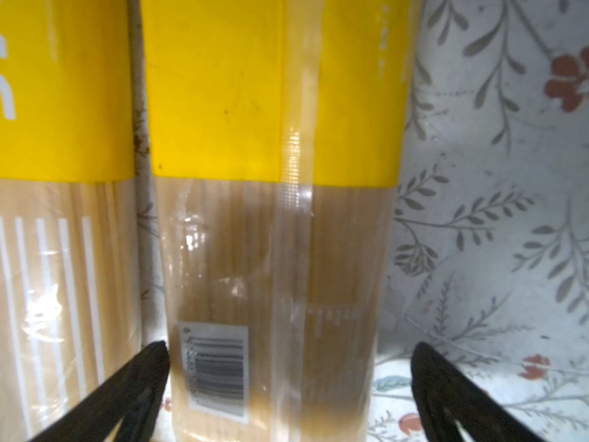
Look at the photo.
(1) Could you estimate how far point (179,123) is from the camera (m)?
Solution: 0.068m
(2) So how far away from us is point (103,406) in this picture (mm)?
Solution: 64mm
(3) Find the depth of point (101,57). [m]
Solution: 0.070m
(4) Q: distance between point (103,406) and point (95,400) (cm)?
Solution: 0.3cm
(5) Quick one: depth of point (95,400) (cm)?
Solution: 6.5cm
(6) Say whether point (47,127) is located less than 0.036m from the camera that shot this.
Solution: no
